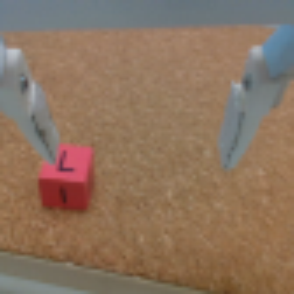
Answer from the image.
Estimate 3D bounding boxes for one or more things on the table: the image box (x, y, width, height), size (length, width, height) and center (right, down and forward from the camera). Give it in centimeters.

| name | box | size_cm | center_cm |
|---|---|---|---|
| red cube | [38, 144, 56, 66] | [3.8, 3.6, 3.6] | [-6.1, 2.5, 29.2] |

